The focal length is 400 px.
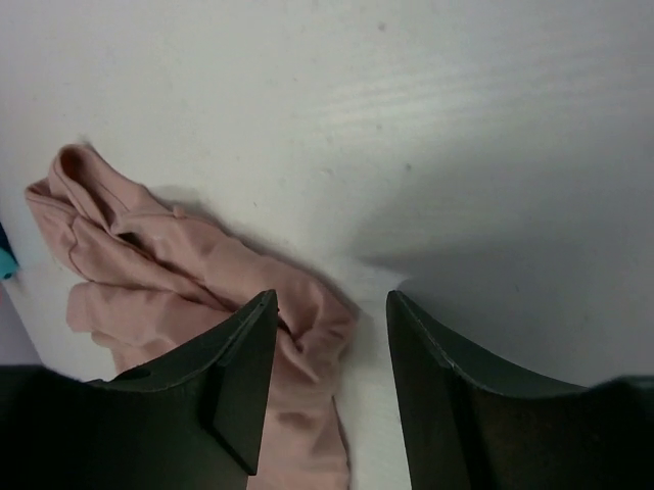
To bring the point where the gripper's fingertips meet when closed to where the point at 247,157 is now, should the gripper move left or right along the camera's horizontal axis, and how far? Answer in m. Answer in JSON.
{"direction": "left", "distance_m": 0.035}

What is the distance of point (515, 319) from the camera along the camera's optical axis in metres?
0.125

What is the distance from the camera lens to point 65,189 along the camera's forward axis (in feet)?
0.832

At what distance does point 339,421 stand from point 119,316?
14.8 centimetres

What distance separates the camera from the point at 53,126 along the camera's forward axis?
10.57 inches

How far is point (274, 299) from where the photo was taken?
0.456 ft

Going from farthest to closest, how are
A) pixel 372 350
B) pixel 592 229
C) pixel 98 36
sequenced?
1. pixel 98 36
2. pixel 372 350
3. pixel 592 229

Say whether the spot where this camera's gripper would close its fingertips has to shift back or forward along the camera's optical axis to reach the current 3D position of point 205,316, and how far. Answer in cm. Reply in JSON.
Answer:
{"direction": "forward", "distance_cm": 5.8}

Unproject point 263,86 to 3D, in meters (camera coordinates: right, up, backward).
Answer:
(-0.027, 0.061, -0.149)

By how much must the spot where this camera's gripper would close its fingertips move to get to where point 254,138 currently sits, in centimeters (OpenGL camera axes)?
(-3.1, 6.4, -1.2)

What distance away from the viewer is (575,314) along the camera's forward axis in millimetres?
114

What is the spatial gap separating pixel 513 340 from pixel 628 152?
0.064 metres

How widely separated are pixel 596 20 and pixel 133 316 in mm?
248

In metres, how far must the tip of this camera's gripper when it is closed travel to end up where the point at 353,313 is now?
0.022

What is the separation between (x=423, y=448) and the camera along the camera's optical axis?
0.091m

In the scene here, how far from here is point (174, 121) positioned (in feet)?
0.619

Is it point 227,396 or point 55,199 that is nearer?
point 227,396

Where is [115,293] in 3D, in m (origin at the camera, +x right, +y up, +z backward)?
(-0.137, -0.026, -0.250)

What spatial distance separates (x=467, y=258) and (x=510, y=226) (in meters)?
0.018

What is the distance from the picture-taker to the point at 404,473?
0.618 feet

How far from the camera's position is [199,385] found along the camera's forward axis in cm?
6.7

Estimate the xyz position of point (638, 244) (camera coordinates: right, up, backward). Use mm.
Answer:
(75, 2, -98)

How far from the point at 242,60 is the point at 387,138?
0.218ft

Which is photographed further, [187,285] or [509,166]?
[187,285]

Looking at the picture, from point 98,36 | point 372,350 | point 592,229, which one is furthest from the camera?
point 98,36

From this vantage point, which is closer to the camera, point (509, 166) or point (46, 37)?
point (509, 166)
